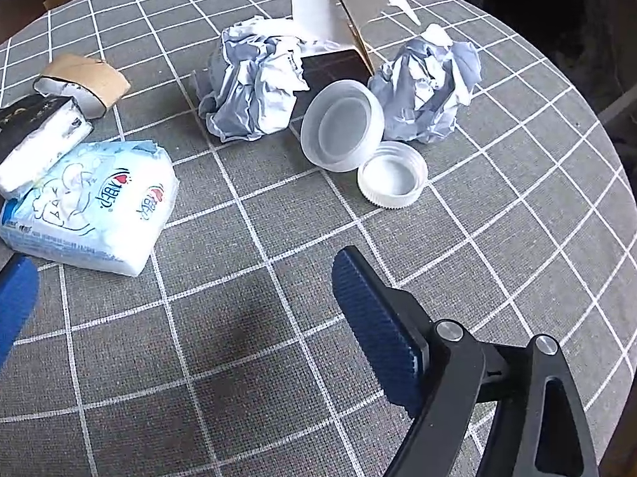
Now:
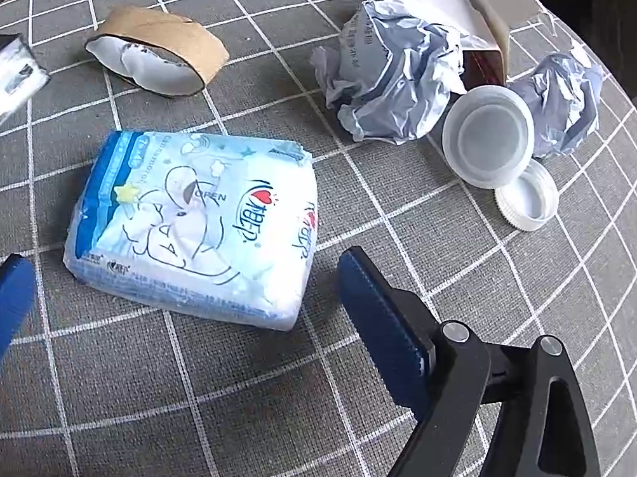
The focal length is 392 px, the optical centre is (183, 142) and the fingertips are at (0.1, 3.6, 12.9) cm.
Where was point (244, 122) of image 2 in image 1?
[140, 135]
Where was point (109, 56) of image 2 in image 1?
[51, 93]
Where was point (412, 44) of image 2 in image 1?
[251, 56]
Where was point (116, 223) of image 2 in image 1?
[28, 201]
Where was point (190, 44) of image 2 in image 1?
[100, 79]
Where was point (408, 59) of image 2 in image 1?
[244, 68]
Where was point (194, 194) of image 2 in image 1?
[78, 180]
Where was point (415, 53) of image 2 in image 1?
[253, 63]
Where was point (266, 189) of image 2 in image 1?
[124, 174]
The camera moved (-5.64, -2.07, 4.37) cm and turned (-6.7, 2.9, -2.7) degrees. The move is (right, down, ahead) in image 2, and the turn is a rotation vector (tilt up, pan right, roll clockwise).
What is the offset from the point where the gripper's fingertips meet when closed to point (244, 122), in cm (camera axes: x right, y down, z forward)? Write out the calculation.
Same point in image 1: (140, 135)
Lens distortion: small
Corrected for the turn = (140, 135) rotated by (6.7, -2.9, 2.7) degrees = (121, 86)
Parallax in x = 121 - 244 = -123 px
Pixels from centre = 121 - 183 = -62 px
Depth = (focal length * move right - pixels from centre * move ahead) / parallax = (392 * (-5.64) - (-62) * 4.37) / (-123) = (-2210.88 - (-270.94)) / (-123) = -1939.94 / (-123) = 15.8 cm
Right of the camera = (x - centre x) * depth / focal length = (244 - 183) * 15.8 / 392 = 2.5 cm
Down from the camera = (y - centre y) * depth / focal length = (122 - 142) * 15.8 / 392 = -0.8 cm
Offset = (right, down, depth) - fingertips = (2.5, -0.8, 15.8) - (0.1, 3.6, 12.9) = (2.4, -4.4, 2.9) cm
Is that point where the fingertips would close? no
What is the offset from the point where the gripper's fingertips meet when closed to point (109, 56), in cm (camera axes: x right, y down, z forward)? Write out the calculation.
Same point in image 1: (51, 93)
Lens distortion: too large to triangulate
Depth ~ 18.0 cm
Right of the camera ~ -3.5 cm
Down from the camera ~ -4.1 cm
Offset = (right, down, depth) - fingertips = (-3.5, -4.1, 18.0) - (0.1, 3.6, 12.9) = (-3.6, -7.7, 5.1) cm
Is that point where the fingertips would close? no
